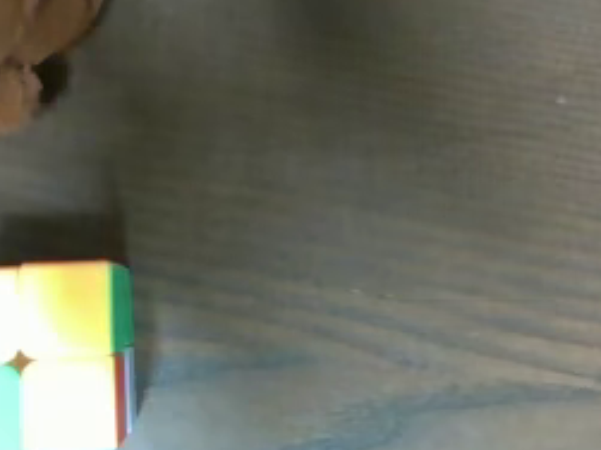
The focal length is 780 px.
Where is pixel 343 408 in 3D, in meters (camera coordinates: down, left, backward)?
(0.059, -0.014, -0.261)

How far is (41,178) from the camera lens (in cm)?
25.6

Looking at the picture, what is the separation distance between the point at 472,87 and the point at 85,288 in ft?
0.501

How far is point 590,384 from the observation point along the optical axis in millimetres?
271

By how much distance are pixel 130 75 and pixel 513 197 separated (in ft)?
0.456

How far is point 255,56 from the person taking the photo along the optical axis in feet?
0.882

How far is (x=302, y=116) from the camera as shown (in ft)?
0.881

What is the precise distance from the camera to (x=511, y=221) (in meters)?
0.273

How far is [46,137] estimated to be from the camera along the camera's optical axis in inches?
10.15

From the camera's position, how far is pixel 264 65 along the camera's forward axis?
26.9cm

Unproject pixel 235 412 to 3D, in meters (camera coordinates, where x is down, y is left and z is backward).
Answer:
(0.060, 0.021, -0.257)

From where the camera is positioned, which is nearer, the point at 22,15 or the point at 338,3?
the point at 22,15

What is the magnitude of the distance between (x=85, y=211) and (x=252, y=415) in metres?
0.086

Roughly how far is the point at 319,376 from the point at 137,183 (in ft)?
0.288

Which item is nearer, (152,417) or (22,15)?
(22,15)

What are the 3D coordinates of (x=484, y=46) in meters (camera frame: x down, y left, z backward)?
(-0.064, -0.066, -0.279)

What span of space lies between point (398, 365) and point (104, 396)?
4.06 inches

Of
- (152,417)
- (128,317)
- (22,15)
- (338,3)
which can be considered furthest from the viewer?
(338,3)

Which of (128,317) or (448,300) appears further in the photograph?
(448,300)

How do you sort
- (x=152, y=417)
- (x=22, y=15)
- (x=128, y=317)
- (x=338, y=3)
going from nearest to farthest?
(x=22, y=15) → (x=128, y=317) → (x=152, y=417) → (x=338, y=3)

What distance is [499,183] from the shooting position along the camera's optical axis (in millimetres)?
274

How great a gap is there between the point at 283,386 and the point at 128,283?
6.2 cm

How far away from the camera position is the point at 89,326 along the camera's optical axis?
0.204 metres
